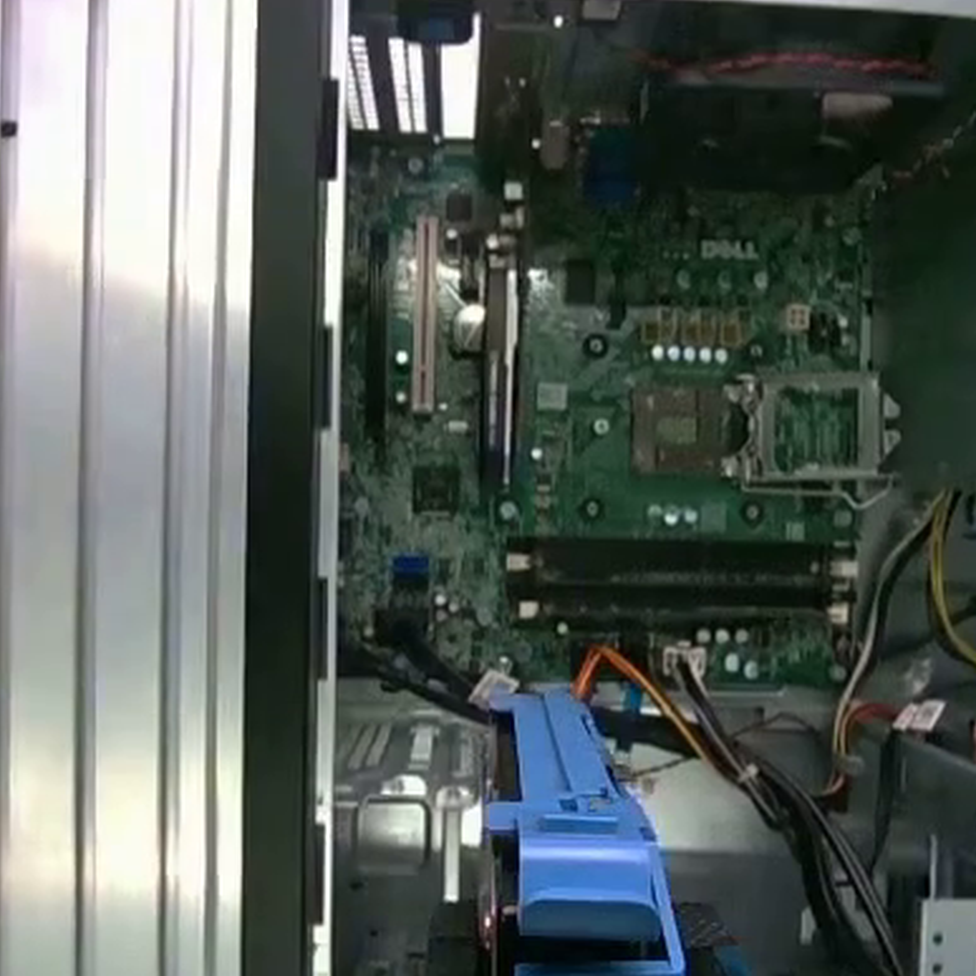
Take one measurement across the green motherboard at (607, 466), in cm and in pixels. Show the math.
Physical size ≈ 19.9 cm
Opposite edges: (601, 639), (616, 208)
Size in the image = √((616 − 601)² + (639 − 208)²) = 431 px
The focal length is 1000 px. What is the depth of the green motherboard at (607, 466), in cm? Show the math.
Distance = focal length × physical size ÷ size in the image = 1000 × 19.9 ÷ 431 = 46.2 cm
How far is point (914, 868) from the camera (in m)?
0.401
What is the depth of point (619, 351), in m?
0.463
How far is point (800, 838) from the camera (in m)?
0.401
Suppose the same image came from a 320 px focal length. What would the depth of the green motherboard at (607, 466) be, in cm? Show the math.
Distance = focal length × physical size ÷ size in the image = 320 × 19.9 ÷ 431 = 14.8 cm
